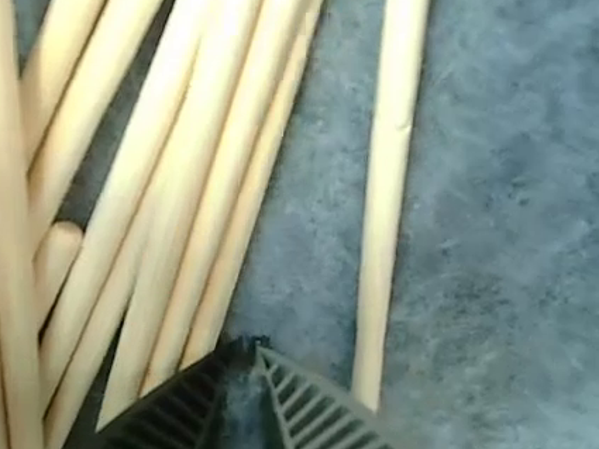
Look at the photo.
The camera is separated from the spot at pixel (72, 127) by 100 mm.
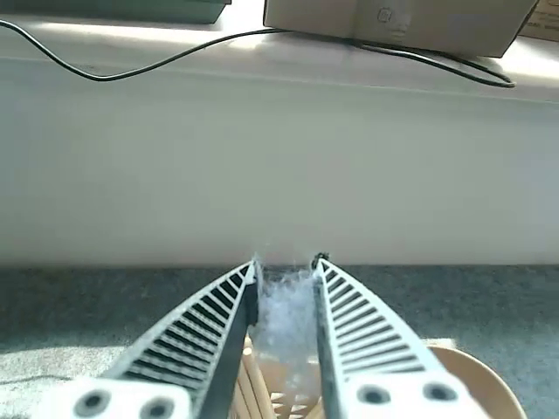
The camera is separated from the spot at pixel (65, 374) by 363 mm.
